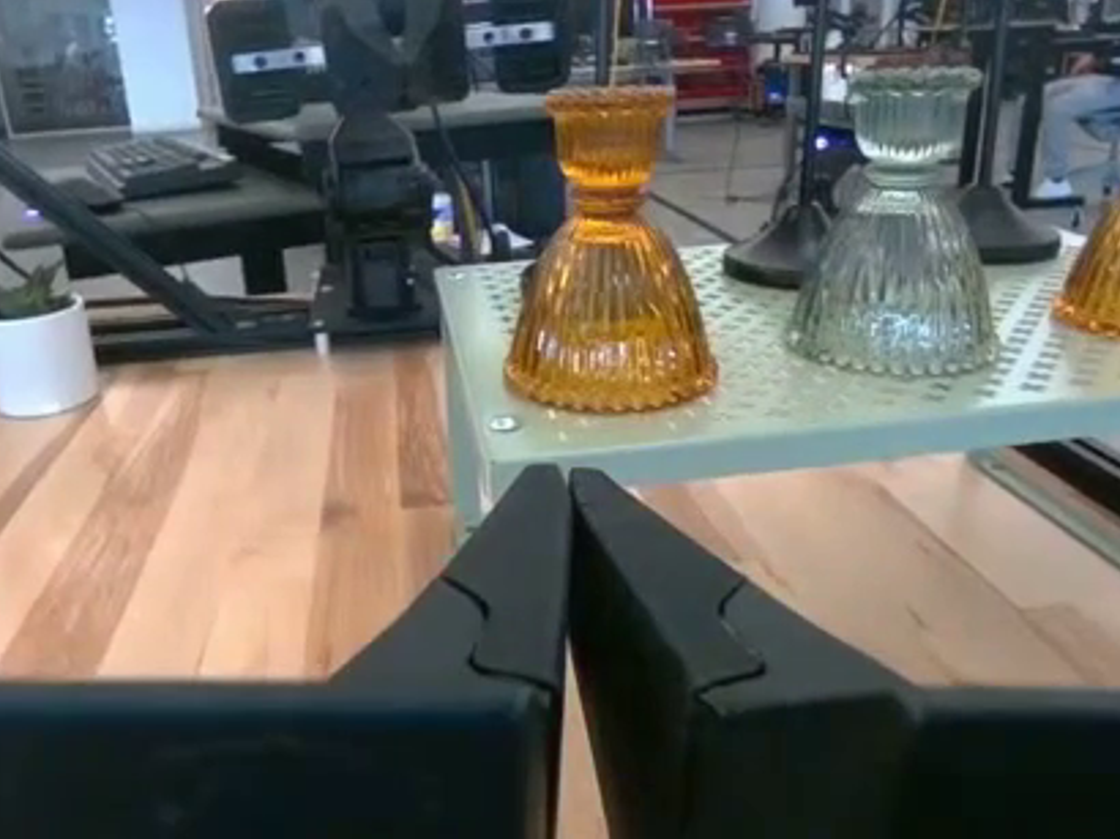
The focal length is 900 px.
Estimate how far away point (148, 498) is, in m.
0.52
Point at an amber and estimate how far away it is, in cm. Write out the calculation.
Location: (610, 351)
Endpoints: (611, 88), (611, 411)
Size in the image = 411 - 88 = 323 px
Physical size ≈ 9.3 cm
Depth = focal length · physical size / size in the image = 900 · 9.3 / 323 = 25.9 cm
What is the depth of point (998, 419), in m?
0.25
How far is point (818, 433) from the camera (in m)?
0.24
